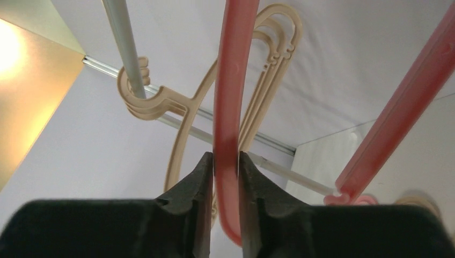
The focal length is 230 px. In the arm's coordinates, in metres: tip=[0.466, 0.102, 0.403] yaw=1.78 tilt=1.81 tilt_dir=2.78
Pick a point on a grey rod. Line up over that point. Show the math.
Grey rod: at (126, 48)
Going straight down, the gripper lands: right of the image
Gap right in the image: about 0.014 m, ignoring height (the point only appears left of the landing spot because of the viewpoint)
Gap up in the image: about 0.173 m
Image right, in the arm's axes = (cos(yaw), sin(yaw)) = (cos(1.78), sin(1.78)) = (-0.208, 0.978)
Image up, in the arm's axes = (-sin(yaw), cos(yaw)) = (-0.978, -0.208)
Move = gap right * image right + gap up * image up = 0.014 * (-0.208, 0.978) + 0.173 * (-0.978, -0.208) = (-0.172, -0.022) m
Target = tip + move = (0.466, 0.102) + (-0.172, -0.022) = (0.294, 0.080) m
Length of the move = sqrt((-0.172)^2 + (-0.022)^2) = 0.173 m
Lined up already (within 0.02 m)? 0.173 >= 0.02, so no
